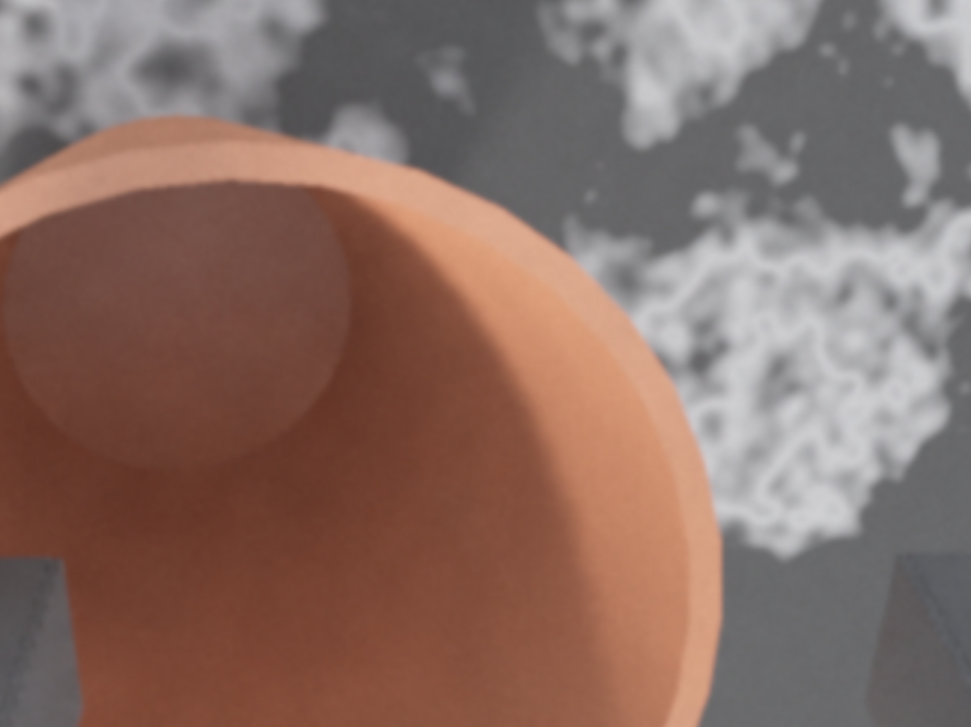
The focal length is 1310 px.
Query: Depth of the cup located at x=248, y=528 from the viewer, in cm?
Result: I'd say 20.0 cm.
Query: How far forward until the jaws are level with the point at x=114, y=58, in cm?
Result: About 9.7 cm.
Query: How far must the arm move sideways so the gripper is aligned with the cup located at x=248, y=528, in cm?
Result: 2.9 cm to the left, approximately.
